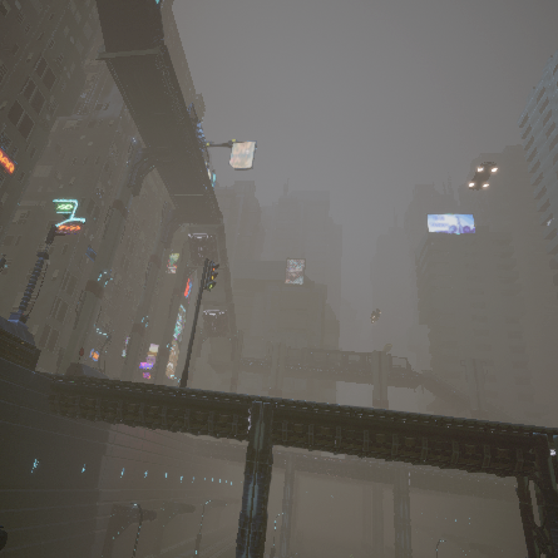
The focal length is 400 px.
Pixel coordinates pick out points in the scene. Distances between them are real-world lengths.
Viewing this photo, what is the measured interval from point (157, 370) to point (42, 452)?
93.0 ft

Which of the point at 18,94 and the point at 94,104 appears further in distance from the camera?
the point at 94,104

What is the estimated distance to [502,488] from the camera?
49.9 m

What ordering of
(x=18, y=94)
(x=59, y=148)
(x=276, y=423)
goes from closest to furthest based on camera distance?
(x=276, y=423) < (x=18, y=94) < (x=59, y=148)

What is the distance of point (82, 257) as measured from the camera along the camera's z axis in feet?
135

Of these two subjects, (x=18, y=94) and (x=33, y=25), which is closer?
(x=18, y=94)

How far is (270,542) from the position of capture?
6143 centimetres

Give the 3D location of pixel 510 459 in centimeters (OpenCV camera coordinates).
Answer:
(1068, 850, 2021)

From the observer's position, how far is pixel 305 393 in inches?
3111

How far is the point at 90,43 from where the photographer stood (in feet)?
141

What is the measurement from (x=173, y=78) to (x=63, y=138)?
21854 millimetres

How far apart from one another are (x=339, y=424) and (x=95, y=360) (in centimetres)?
3661

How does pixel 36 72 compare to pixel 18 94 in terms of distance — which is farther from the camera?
pixel 36 72

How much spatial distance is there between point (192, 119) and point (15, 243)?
22.8 meters

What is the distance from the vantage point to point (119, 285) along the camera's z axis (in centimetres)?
5261

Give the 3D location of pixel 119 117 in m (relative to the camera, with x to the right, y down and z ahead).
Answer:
(-19.78, -19.87, 47.53)

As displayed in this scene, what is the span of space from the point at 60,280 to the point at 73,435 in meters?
17.8

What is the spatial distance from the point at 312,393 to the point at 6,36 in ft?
234

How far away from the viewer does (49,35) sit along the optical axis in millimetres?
34726

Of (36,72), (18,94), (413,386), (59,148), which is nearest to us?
(18,94)

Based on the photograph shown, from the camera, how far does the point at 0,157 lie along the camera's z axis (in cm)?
2943

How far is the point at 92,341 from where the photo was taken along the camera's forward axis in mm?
46071

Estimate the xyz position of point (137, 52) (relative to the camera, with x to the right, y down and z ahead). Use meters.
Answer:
(-11.76, -18.58, 31.93)
